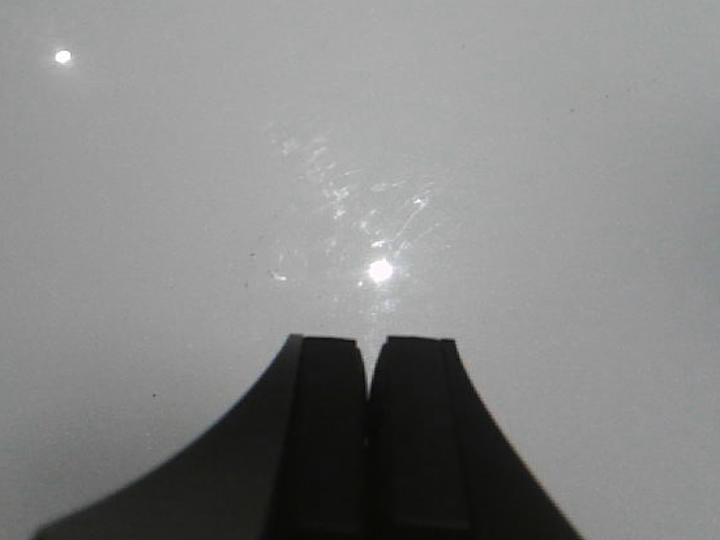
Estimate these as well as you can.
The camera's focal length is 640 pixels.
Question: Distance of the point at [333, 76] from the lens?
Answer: ~447 millimeters

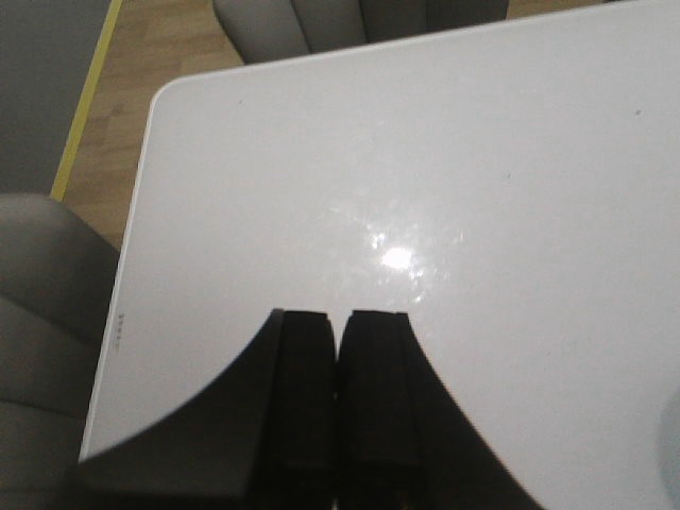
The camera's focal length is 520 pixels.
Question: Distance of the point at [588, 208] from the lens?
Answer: ~539 millimeters

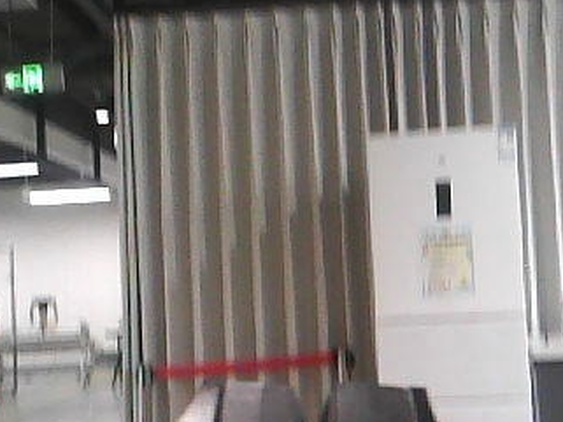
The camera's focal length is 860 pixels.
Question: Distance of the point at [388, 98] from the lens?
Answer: ~4044 millimeters

